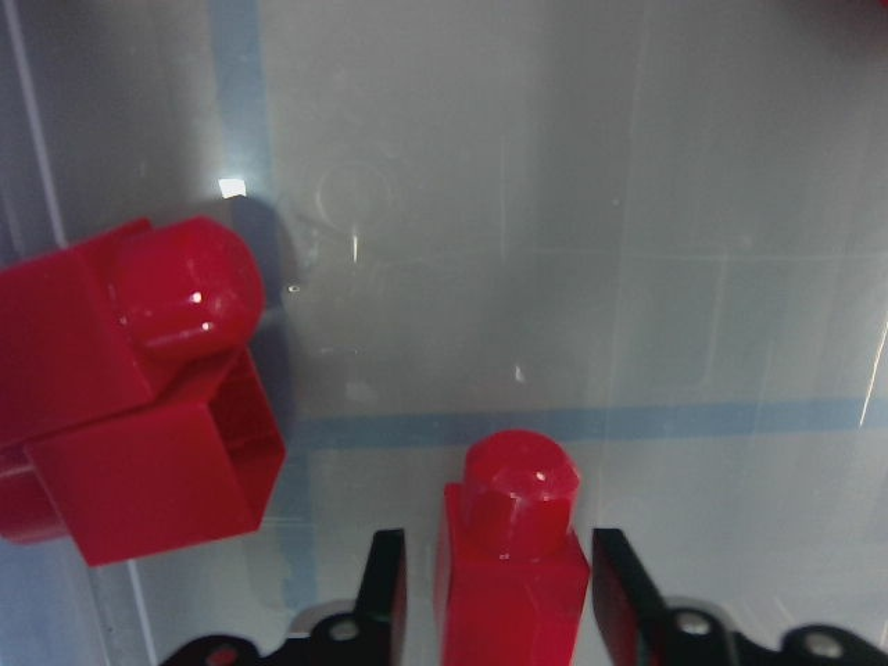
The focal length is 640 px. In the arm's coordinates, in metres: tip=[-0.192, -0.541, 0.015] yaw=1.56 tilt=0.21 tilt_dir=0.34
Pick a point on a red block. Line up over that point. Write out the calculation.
Red block: pixel (143, 447)
Where the gripper would land: (497, 566)
Error right in the picture ≈ -0.072 m
Error up in the picture ≈ 0.047 m
Picture right, in the arm's axes = (cos(yaw), sin(yaw)) = (cos(1.56), sin(1.56)) = (0.011, 1.000)
Picture up, in the arm's axes = (-sin(yaw), cos(yaw)) = (-1.000, 0.011)
Move = error right × picture right + error up × picture up = -0.072 × (0.011, 1.000) + 0.047 × (-1.000, 0.011) = (-0.048, -0.071) m
New position = tip + move = (-0.192, -0.541) + (-0.048, -0.071) = (-0.240, -0.612) m
Distance to move = √((-0.048)² + (-0.071)²) = 0.086 m
Lined up before moving (within 0.02 m)? 0.086 ≥ 0.02, so no
